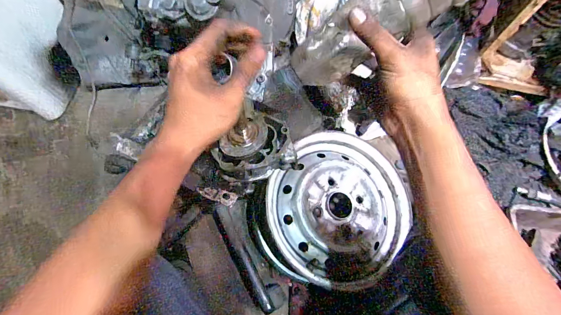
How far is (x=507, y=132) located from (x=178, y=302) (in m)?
0.996

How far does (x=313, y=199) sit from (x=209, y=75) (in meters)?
0.441

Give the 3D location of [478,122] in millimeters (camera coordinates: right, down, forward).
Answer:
(615, -110, 885)

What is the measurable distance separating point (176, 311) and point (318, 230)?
31.9cm

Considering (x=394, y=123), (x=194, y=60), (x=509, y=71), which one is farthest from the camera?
(x=509, y=71)

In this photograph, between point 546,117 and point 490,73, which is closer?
point 546,117

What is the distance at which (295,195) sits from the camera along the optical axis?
630 millimetres

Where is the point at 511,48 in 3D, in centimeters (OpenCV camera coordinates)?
(72.6, -34.3, 89.5)

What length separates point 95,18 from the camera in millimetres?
857

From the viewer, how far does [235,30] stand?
11.05 inches

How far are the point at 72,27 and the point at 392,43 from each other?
38.07 inches

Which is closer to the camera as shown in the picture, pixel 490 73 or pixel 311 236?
pixel 311 236

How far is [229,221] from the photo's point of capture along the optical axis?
0.725 metres

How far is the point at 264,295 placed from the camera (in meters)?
0.668

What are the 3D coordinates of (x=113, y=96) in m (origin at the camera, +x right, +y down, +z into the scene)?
(-0.572, -0.210, 0.974)

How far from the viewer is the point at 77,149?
36.42 inches

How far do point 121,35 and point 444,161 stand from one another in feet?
3.223

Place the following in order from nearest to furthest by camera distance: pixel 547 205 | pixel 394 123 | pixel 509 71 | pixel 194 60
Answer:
1. pixel 194 60
2. pixel 394 123
3. pixel 547 205
4. pixel 509 71

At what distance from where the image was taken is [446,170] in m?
0.264

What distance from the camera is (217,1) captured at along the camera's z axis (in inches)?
22.46

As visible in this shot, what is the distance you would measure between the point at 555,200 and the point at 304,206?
74.7 centimetres

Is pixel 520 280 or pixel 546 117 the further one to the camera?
pixel 546 117

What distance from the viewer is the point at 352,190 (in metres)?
0.692
